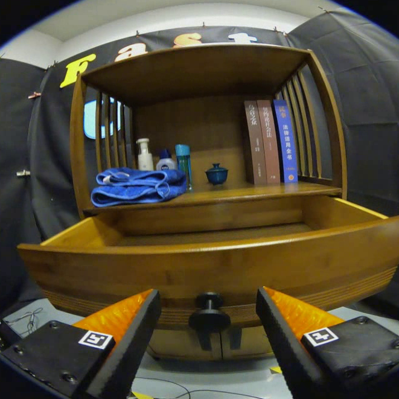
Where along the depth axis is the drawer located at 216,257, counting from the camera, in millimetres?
Approximately 152mm

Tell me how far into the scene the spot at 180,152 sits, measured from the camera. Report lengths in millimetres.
Approximately 520mm

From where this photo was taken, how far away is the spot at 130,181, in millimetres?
Approximately 374mm

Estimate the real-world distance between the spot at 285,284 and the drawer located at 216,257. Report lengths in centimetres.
Approximately 7.5cm

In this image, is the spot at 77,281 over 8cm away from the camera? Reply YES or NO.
YES

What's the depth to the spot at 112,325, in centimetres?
Approximately 8.1cm

